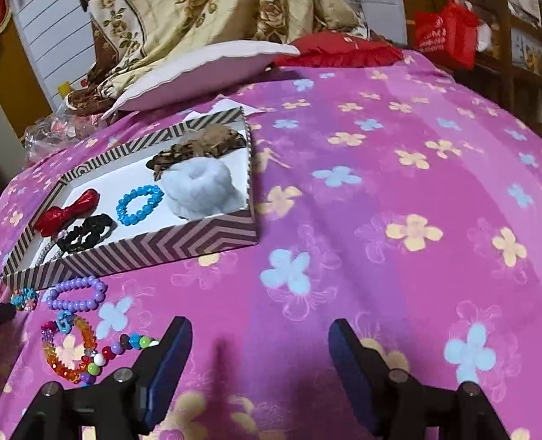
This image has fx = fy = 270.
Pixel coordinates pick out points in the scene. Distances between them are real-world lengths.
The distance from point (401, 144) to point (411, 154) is 23 millimeters.
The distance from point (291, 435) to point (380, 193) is 196 millimeters.
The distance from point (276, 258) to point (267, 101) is 360 millimeters.
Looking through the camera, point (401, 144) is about 275 millimeters away.
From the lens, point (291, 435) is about 100 millimeters away.
